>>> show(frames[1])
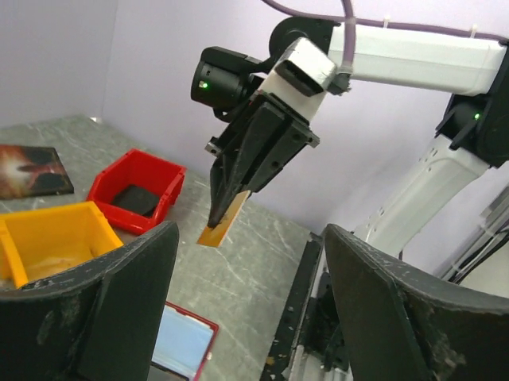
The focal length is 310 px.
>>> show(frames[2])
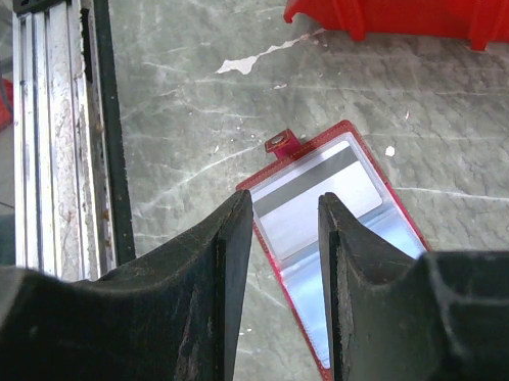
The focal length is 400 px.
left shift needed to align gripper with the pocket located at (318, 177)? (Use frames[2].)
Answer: no
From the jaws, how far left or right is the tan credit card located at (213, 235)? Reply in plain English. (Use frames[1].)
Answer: 4.0 centimetres left to line up with the tan credit card located at (213, 235).
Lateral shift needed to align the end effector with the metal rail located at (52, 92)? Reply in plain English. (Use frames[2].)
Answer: Close to 24.8 centimetres left.
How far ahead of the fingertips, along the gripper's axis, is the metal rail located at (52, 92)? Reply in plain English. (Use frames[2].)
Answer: 21.8 centimetres or so.
